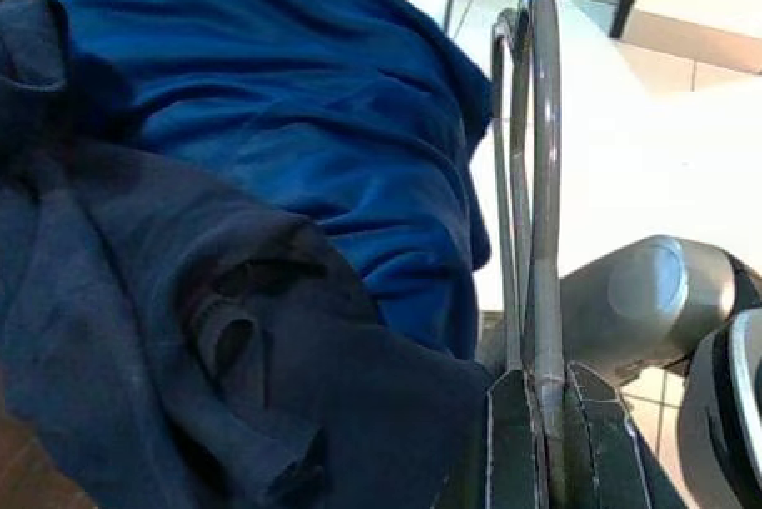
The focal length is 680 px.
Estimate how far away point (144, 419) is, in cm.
23.7
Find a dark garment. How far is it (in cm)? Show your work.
Location: (202, 362)
Edge pixels: (12, 408), (258, 204)
Span in the image = sqrt((258 - 12)**2 + (408 - 204)**2) = 320 px
True span ~ 12.4 cm
Distance = focal length * true span / span in the image = 680 * 12.4 / 320 = 26.4 cm
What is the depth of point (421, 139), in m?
0.35
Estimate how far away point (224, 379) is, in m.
0.24
